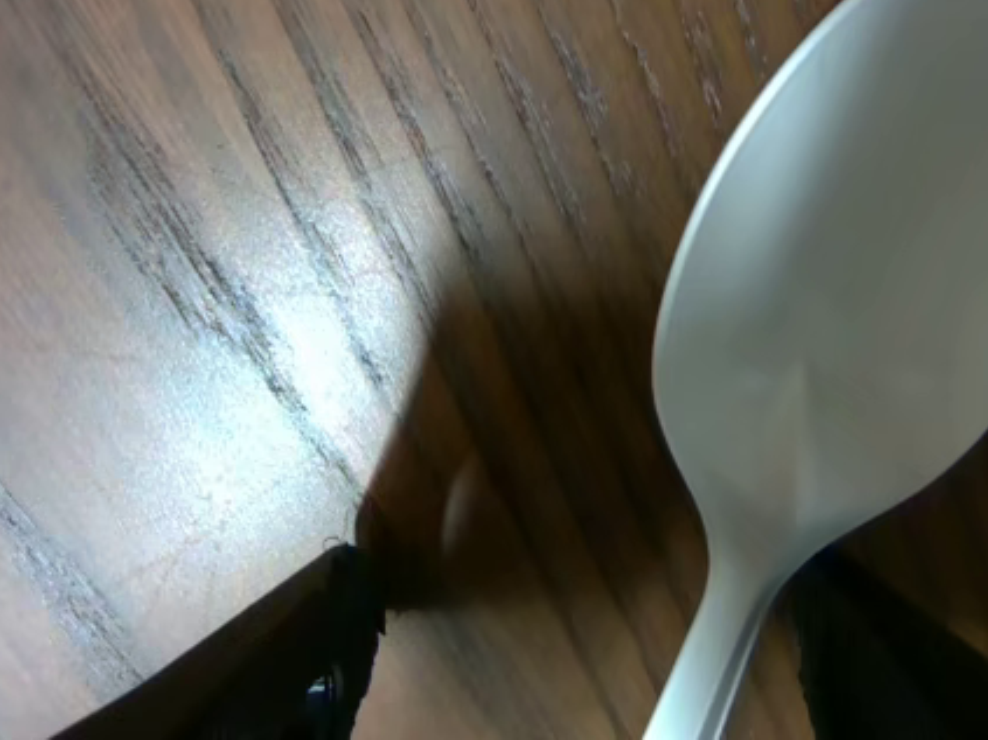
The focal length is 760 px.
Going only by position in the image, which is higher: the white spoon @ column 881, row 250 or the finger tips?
the white spoon @ column 881, row 250

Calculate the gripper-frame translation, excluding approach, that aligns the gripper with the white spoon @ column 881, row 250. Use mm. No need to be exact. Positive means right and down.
(33, -44)

